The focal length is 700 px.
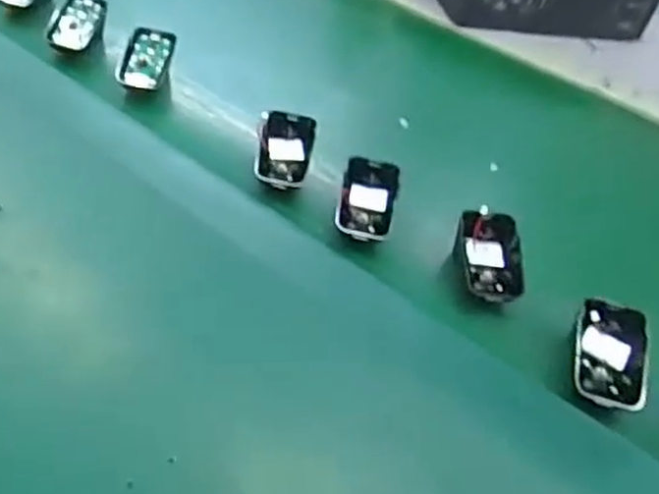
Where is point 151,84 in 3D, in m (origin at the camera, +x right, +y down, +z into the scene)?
(-0.165, -0.150, 0.627)

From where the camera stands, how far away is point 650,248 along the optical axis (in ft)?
2.745

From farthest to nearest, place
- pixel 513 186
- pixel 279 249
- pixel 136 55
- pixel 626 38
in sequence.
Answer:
pixel 513 186 > pixel 626 38 > pixel 136 55 > pixel 279 249

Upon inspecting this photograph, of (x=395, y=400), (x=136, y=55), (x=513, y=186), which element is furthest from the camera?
(x=513, y=186)

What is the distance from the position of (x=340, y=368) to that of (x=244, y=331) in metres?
0.085

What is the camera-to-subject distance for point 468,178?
1063 mm

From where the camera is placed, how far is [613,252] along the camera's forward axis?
0.890m

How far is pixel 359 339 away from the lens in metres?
0.520

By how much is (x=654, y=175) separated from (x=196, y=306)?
54.5 cm

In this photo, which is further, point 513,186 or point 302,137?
point 513,186

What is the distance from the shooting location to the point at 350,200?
566 mm

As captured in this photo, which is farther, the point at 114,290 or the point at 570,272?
the point at 570,272

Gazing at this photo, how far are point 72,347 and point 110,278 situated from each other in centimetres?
6.4

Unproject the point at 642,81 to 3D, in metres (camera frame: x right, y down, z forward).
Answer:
(0.370, -0.201, 0.886)

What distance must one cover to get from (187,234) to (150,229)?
0.106ft

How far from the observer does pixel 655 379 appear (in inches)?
32.91

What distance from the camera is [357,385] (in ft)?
1.697

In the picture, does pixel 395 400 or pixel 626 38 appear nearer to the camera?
pixel 395 400

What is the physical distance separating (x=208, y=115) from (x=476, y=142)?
51.1cm

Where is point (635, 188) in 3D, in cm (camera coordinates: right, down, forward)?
(34.5, -6.9, 85.1)

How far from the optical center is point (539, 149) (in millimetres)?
971

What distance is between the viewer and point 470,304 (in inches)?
21.63

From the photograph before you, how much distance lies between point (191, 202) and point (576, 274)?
559mm
